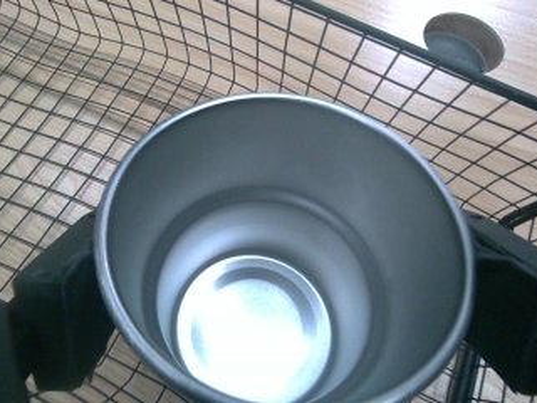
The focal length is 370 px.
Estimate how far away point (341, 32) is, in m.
0.223
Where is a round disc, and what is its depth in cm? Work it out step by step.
Pixel: (464, 41)
Edge pixels: (427, 21), (502, 59)
Apparent size = √((502 - 427)² + (59 - 21)²) = 84 px
True size ≈ 5.2 cm
Depth = focal length × true size / apparent size = 370 × 5.2 / 84 = 22.9 cm
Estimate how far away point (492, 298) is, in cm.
7.1
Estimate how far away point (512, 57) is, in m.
0.224
